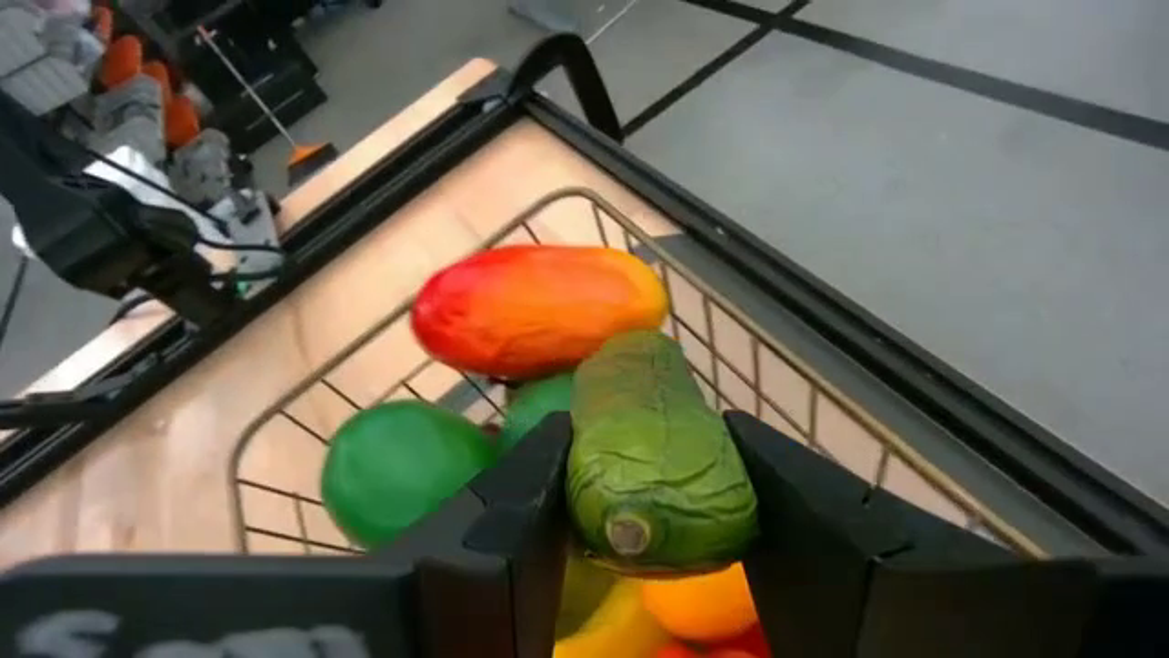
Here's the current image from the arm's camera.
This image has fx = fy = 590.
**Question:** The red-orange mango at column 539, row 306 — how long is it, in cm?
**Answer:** Probably 10.8 cm.

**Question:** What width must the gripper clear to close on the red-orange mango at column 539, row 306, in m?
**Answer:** I'd estimate 0.058 m.

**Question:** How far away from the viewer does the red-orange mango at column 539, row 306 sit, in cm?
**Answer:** Depth: 24.0 cm.

